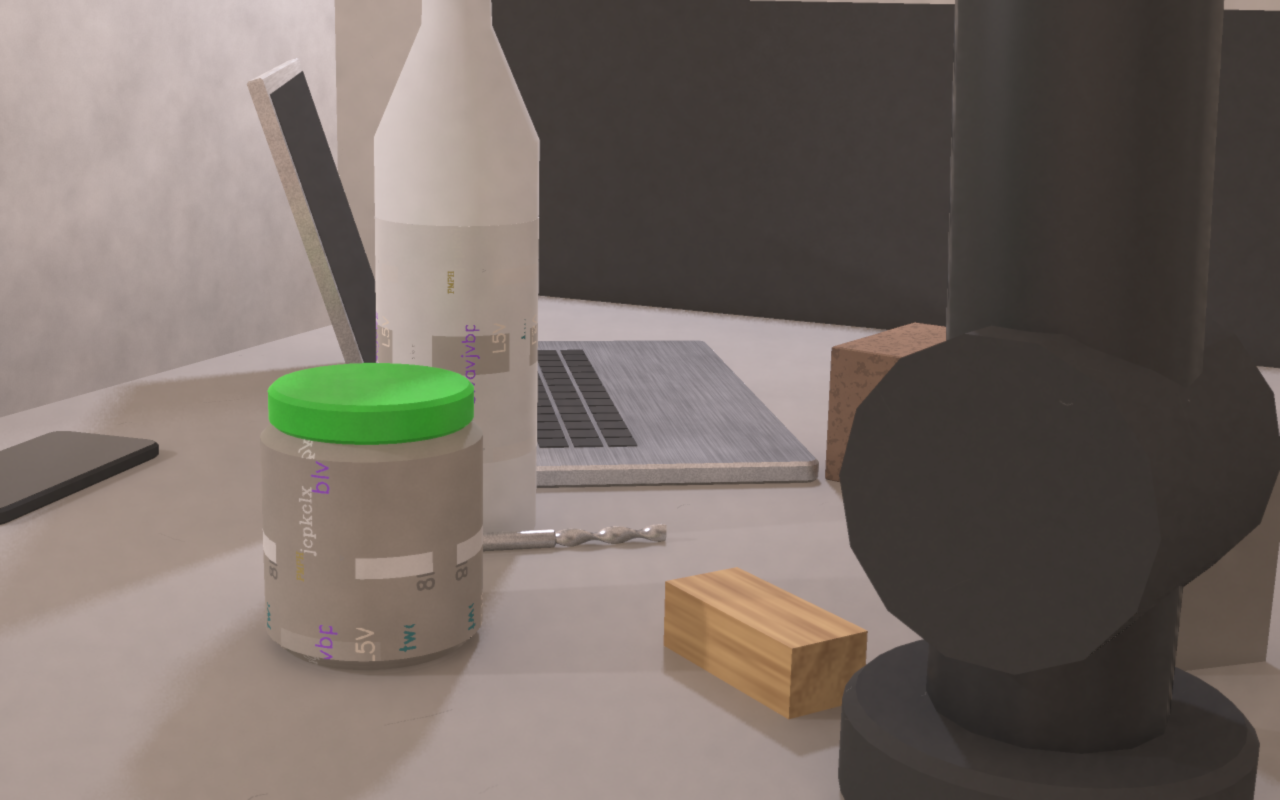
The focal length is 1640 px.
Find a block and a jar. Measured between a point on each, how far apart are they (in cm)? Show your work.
Block: at (763, 640), depth ≈ 59.4 cm
Jar: at (372, 514), depth ≈ 60.1 cm
Difference across the image ≈ 14.9 cm
Depth difference = 60.1 - 59.4 = 0.7 cm
Distance = √(difference across the image² + depth difference²) = √(14.9² + 0.7²) = 14.9 cm
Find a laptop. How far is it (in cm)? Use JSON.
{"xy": [581, 385], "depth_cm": 104.6}
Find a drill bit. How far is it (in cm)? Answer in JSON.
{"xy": [568, 537], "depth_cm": 76.8}
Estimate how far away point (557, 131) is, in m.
1.413
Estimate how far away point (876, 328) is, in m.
1.334
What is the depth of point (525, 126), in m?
0.746
